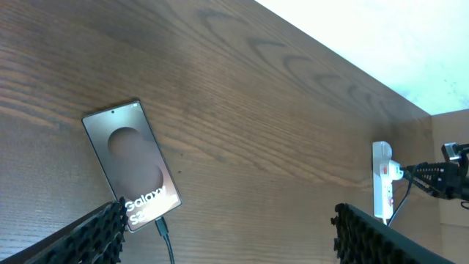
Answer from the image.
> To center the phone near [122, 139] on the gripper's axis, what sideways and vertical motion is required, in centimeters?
To line the gripper up with the phone near [122, 139] in its own frame, it should move 15.3 centimeters to the left and 7.7 centimeters down.
